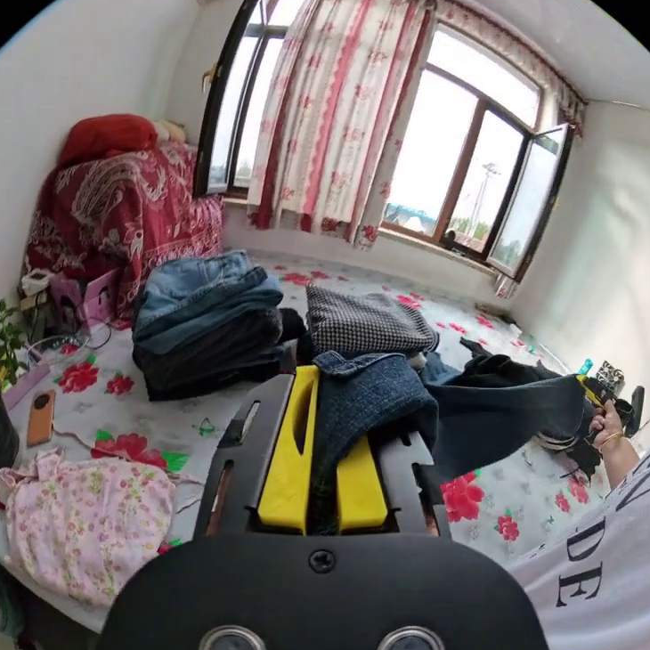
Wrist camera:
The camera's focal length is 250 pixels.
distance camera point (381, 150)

1.50 m

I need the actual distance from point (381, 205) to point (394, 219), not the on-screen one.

0.34 m

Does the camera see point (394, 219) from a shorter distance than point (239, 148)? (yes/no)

No

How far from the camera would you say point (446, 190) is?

1.85 m

